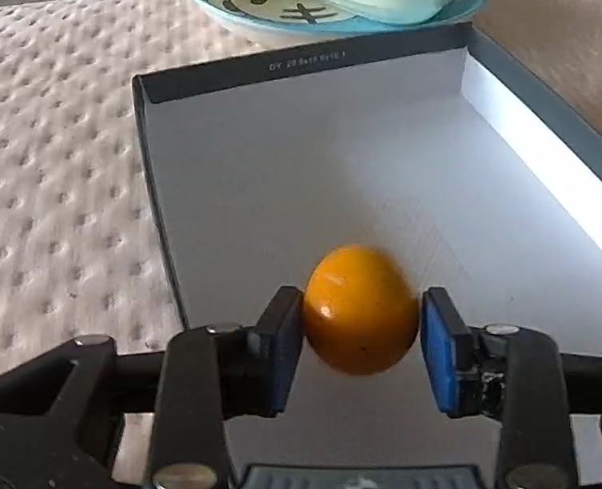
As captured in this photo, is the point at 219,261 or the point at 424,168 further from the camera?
the point at 424,168

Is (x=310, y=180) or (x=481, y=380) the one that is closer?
(x=481, y=380)

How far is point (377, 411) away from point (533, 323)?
0.229ft

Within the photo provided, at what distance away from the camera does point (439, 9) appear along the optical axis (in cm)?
34.0

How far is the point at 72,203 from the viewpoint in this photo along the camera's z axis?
10.06 inches

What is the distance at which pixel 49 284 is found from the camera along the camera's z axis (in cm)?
22.4

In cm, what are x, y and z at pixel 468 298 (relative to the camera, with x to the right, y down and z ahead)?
(6.2, 2.1, 21.8)

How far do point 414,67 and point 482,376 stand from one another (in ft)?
0.717

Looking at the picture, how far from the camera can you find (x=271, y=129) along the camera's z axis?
27.5 cm

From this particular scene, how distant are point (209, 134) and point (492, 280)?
139mm

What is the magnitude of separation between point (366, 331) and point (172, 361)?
5.4 cm

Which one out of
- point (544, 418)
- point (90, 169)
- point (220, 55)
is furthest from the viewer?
point (220, 55)

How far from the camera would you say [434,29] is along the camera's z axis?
0.921ft

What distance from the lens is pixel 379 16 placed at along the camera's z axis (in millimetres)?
341

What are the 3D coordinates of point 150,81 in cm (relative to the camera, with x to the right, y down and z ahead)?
(-6.7, -7.0, 25.0)

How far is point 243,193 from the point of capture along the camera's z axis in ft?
0.827

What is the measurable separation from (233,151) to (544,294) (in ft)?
0.486

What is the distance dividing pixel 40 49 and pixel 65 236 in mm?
175

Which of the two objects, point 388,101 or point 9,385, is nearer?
point 9,385

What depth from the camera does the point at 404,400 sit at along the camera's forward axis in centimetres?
18.9

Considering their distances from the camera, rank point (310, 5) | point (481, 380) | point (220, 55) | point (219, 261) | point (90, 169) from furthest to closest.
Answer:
point (310, 5) > point (220, 55) > point (90, 169) > point (219, 261) > point (481, 380)

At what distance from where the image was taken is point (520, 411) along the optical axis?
77mm

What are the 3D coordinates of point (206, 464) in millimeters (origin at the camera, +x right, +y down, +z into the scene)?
(-12, 27, 68)
